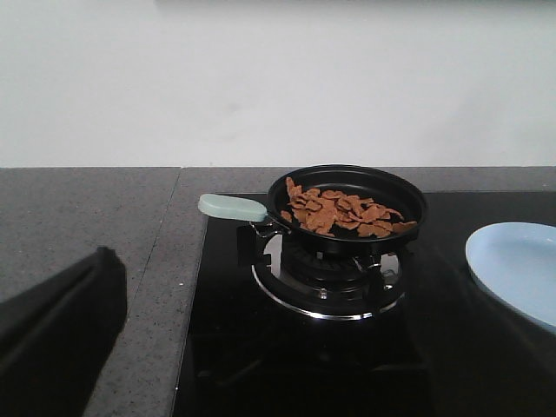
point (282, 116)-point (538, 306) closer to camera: point (538, 306)
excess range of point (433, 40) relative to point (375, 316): 22.1 centimeters
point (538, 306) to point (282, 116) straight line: 42.9 centimeters
